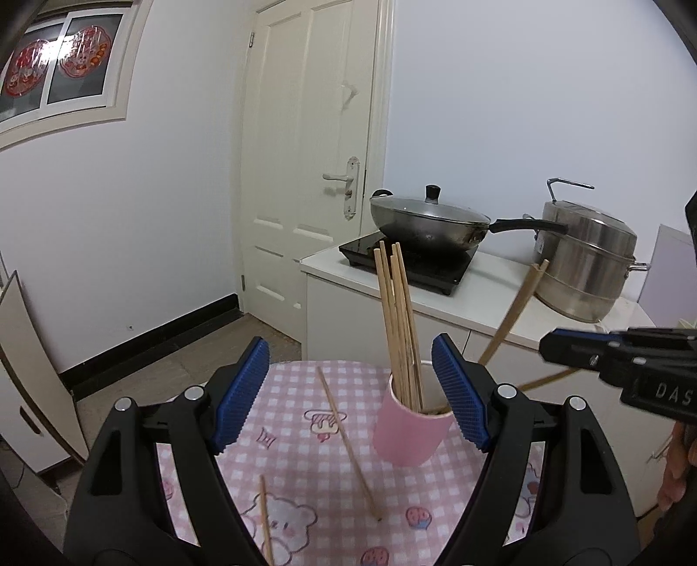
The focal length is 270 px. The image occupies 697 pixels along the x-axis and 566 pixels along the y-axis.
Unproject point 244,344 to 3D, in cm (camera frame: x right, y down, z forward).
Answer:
(-61.5, 44.0, 143.5)

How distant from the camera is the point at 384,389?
14.33 inches

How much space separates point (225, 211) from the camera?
4.934 feet

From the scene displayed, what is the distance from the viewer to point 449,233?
54.6 cm

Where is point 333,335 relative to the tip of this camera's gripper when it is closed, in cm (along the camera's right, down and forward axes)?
(-4.1, 12.4, 49.5)

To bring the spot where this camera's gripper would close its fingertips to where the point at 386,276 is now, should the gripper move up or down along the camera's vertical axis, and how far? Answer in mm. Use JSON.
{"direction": "up", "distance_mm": 27}

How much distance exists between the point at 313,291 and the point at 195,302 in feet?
4.068

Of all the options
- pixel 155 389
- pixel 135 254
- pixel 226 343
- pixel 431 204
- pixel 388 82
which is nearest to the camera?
pixel 431 204

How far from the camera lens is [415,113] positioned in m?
0.823

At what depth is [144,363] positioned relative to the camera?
110.7cm

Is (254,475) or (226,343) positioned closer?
(254,475)

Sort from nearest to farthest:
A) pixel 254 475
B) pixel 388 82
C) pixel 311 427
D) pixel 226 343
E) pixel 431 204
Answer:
pixel 254 475
pixel 311 427
pixel 431 204
pixel 388 82
pixel 226 343

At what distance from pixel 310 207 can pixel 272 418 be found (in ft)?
3.332

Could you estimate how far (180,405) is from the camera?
0.206 ft

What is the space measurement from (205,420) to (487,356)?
0.179 metres

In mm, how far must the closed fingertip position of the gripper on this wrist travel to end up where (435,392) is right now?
205

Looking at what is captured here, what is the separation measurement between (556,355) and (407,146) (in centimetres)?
91.2

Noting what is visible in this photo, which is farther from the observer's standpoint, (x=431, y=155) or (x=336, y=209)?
(x=336, y=209)

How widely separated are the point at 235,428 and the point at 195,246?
1.594 meters

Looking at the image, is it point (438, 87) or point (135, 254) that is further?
point (135, 254)

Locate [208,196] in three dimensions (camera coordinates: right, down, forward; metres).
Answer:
(-0.826, -0.423, 1.378)

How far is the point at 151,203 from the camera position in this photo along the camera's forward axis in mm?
1088

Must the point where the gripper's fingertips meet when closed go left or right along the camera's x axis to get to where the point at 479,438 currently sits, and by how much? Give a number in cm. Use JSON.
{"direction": "right", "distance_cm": 3.8}

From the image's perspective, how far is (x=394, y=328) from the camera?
264mm

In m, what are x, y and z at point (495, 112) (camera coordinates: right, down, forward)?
(0.472, -0.507, 0.678)

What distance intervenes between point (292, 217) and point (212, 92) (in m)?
0.917

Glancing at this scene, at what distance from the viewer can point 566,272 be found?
0.442 metres
